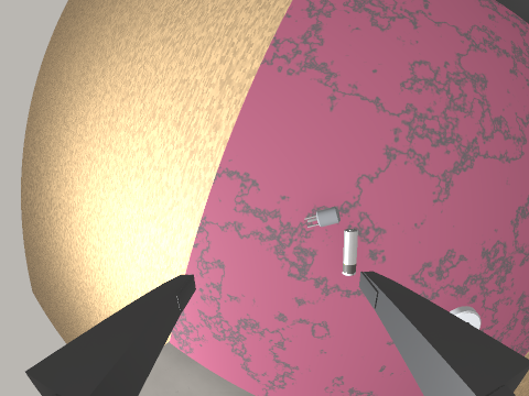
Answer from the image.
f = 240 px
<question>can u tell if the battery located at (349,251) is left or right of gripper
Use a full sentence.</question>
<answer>The battery located at (349,251) lies to the gripper's right.</answer>
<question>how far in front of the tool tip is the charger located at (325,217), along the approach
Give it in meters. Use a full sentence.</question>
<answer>Along the gripper's pointing direction, the charger located at (325,217) lies ahead of the fingertips by 0.208 m.</answer>
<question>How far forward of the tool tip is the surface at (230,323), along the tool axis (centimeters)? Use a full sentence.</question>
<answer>Projected onto the approach axis, the distance from the fingertips to the surface at (230,323) comes to 28.2 cm.</answer>
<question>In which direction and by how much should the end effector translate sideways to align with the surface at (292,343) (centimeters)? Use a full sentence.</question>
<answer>The left-right offset of the surface at (292,343) with respect to the end effector is 3.1 cm right.</answer>
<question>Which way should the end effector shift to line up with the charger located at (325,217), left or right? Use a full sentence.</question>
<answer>Horizontally, the charger located at (325,217) is offset from the gripper to the right.</answer>
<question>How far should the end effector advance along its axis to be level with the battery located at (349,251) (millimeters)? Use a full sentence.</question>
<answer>Along the gripper's pointing direction, the battery located at (349,251) lies ahead of the fingertips by 201 mm.</answer>
